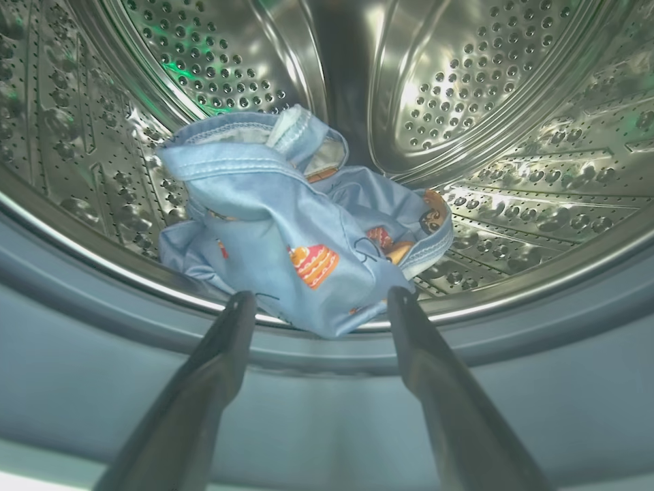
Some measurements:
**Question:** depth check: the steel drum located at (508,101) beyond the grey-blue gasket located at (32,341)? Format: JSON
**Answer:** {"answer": true}

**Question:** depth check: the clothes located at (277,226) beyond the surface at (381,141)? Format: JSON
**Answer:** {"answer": false}

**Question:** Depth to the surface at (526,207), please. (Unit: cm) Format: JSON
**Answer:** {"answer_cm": 31}

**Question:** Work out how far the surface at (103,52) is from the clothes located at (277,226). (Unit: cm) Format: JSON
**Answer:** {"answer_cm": 34}

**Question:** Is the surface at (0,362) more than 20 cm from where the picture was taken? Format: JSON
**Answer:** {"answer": false}

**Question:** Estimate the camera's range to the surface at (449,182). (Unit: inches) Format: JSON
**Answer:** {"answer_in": 16}

